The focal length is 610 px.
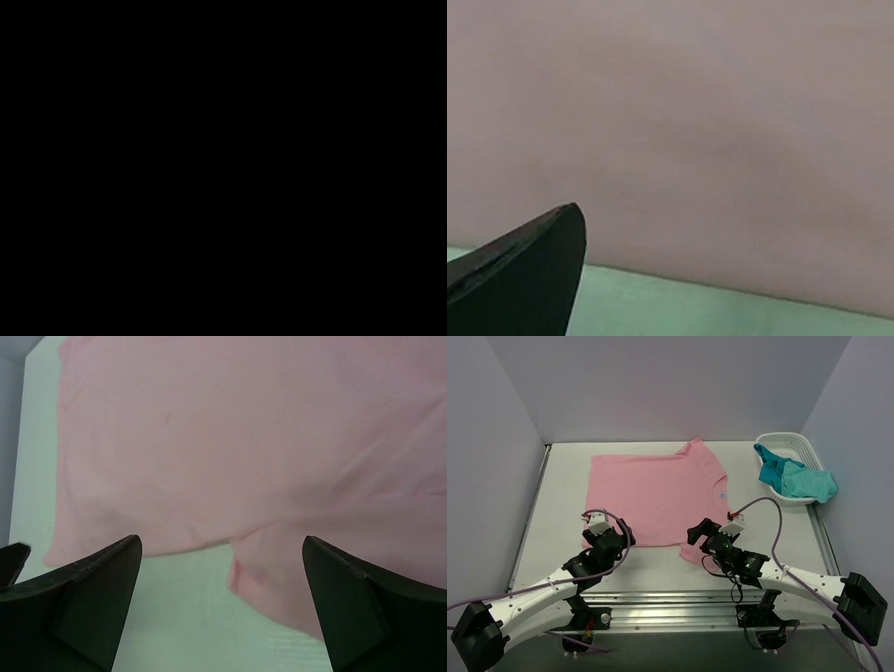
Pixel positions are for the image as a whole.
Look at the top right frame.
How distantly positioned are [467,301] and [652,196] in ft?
0.510

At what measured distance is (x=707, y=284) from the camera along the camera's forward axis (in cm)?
24.9

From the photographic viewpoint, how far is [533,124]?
9.92 inches

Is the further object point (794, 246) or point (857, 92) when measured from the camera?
point (857, 92)

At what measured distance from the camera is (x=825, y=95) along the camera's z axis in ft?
0.903

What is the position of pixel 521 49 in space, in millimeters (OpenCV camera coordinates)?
(-60, -49, 258)

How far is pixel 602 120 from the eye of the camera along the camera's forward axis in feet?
0.842

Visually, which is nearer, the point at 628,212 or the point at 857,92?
the point at 628,212

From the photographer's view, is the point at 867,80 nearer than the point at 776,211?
No

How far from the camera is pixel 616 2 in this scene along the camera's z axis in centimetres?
26.9

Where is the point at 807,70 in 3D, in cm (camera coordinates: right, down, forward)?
(6.4, -4.6, 27.6)

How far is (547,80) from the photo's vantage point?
257 millimetres

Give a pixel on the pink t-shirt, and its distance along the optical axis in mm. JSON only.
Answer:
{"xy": [787, 4], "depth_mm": 282}

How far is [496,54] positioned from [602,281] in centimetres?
10.1

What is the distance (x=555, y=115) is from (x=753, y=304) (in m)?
0.112

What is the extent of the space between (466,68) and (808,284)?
16.5cm

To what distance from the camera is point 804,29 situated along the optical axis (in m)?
0.281

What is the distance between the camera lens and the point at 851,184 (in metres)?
0.267
